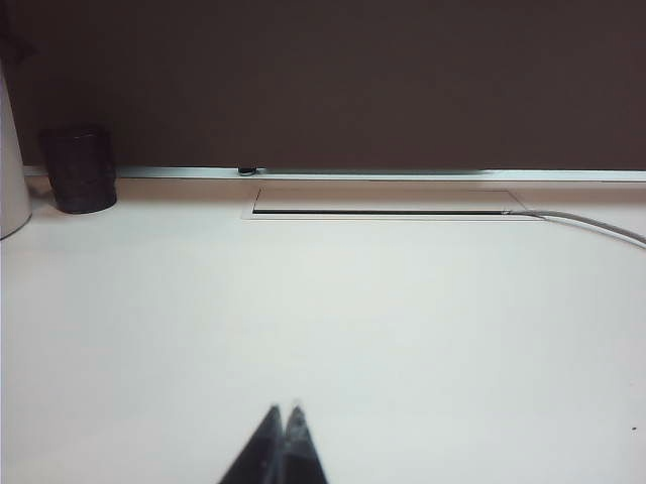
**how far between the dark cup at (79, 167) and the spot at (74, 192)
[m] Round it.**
0.03

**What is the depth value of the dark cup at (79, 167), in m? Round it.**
0.58

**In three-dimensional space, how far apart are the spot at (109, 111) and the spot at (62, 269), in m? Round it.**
0.29

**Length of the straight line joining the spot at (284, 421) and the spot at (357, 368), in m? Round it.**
0.07

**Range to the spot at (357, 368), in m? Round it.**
0.35

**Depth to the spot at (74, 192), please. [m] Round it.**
0.59

